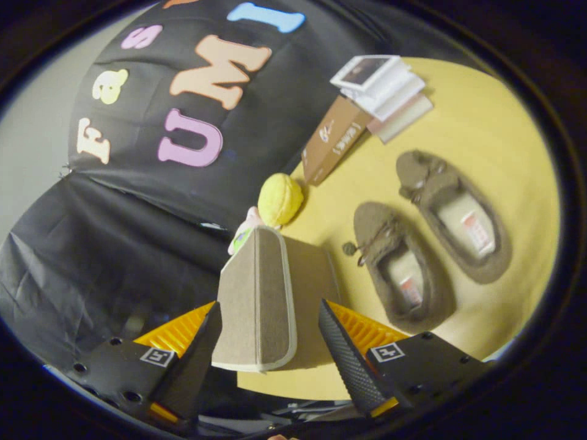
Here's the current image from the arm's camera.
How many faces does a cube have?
Six faces
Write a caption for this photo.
A gripper reaches toward a brown-grey box beside a pair of brown shoes on a yellow table.
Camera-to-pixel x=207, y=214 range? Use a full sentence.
The distance between the lens and pixel x=207, y=214 is 1.113 m.
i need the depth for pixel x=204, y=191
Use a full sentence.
From the viewpoint of this photo, pixel x=204, y=191 is 1.014 m away.
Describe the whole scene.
A wide, round-edged view shows a yellow tabletop with a pair of brown bow-trimmed shoes, a brown-grey box with pale edging, a yellow ball-like item, and a stack of white and brown boxes or books. Black cloth covers the area to the left, with colourful letters on it, including some reading UMI. Two black and orange gripper jaws reach in from the bottom.
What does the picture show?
A two-jawed gripper is held over a yellow table with a pair of brown slip-on shoes, a fabric-like box and other items, beside a black cloth with colourful letters.
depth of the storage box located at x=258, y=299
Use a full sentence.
The range from the camera to the storage box located at x=258, y=299 is 0.227 m.
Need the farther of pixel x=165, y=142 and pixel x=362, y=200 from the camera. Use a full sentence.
Between pixel x=165, y=142 and pixel x=362, y=200, the one lying at greater depth is pixel x=165, y=142.
